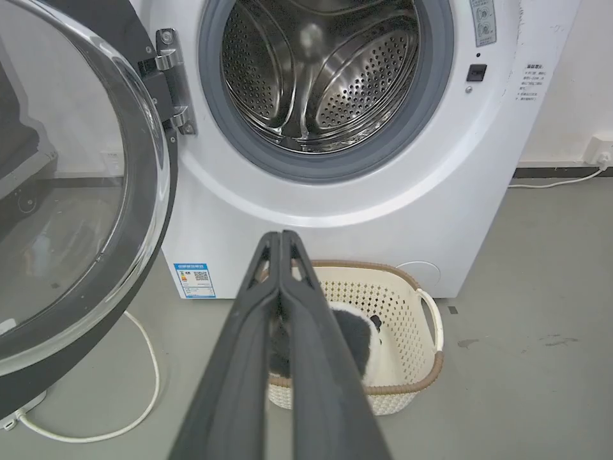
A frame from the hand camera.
Question: Which one is farther, camera-wise: the surface at (x=349, y=232) or the surface at (x=407, y=399)? Answer in a sentence.
Answer: For the surface at (x=349, y=232) versus the surface at (x=407, y=399), the deeper object is the surface at (x=349, y=232).

Question: What's the distance from my viewpoint to the surface at (x=61, y=292), in cm? Answer in a sentence.
Answer: In this image, the depth of the surface at (x=61, y=292) is roughly 30.8 cm.

Question: Let me know the depth of the surface at (x=208, y=331). Measure in cm. Answer in a sentence.
Answer: From the viewpoint of this photo, the surface at (x=208, y=331) is 64.5 cm away.

